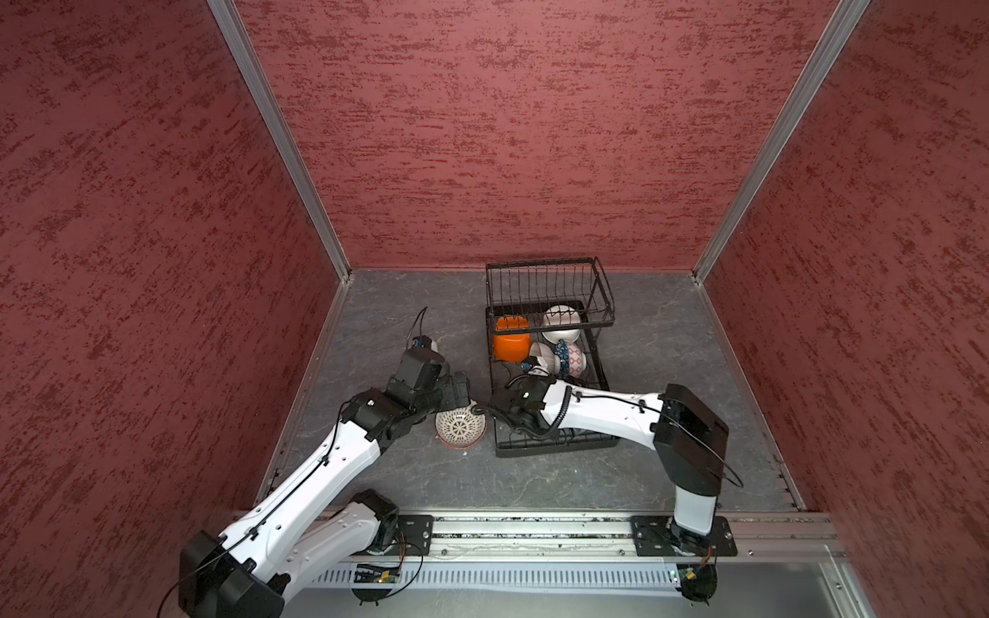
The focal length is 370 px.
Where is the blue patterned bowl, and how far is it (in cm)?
(572, 359), 89.3 cm
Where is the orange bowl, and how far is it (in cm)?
(512, 347), 97.2 cm
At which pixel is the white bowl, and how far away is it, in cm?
(570, 336), 101.1 cm
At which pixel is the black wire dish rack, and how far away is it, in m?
(540, 315), 1.090 m
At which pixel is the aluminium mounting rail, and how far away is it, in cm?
(460, 535), 76.4 cm
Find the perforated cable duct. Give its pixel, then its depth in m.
(331, 574), 0.712 m
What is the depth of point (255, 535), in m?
0.407
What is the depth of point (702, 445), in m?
0.453
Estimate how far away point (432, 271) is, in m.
1.255
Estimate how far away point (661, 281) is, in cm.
122.4
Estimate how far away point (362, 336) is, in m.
1.071
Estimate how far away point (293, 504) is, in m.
0.433
